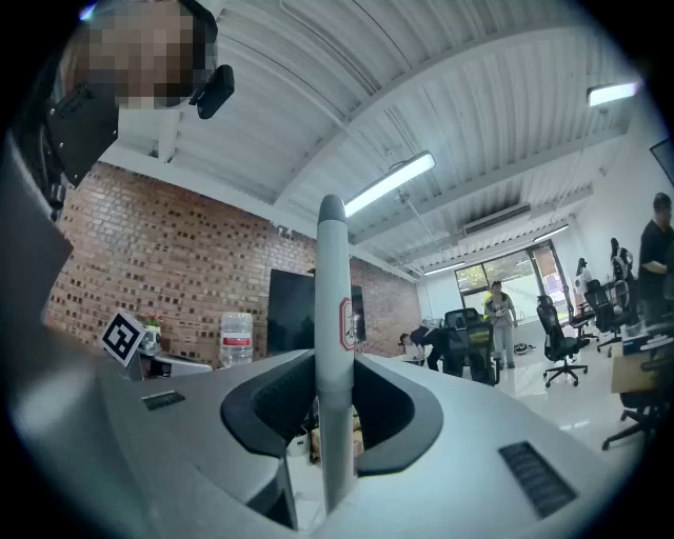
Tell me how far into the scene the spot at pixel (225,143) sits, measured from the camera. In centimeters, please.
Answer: Approximately 137.7 centimeters.
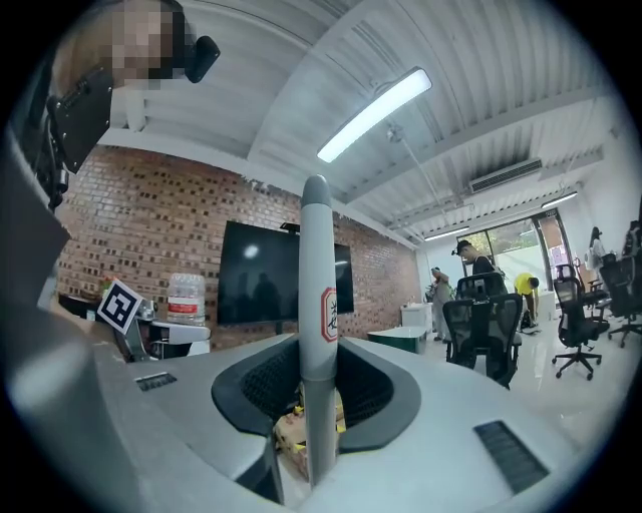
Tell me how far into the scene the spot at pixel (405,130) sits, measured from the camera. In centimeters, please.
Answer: Approximately 143.8 centimeters.
